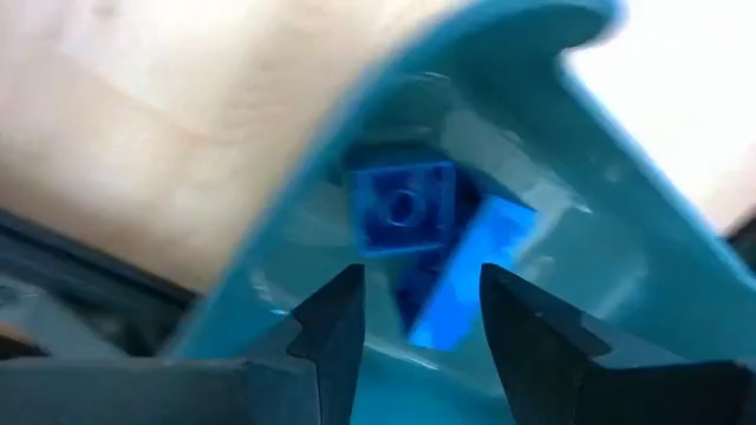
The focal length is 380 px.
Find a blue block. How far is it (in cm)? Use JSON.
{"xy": [399, 177], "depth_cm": 13.5}
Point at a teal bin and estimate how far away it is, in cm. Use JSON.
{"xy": [478, 93], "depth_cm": 14.4}
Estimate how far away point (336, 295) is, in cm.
8.3
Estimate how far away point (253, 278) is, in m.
0.16
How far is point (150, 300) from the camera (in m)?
0.15
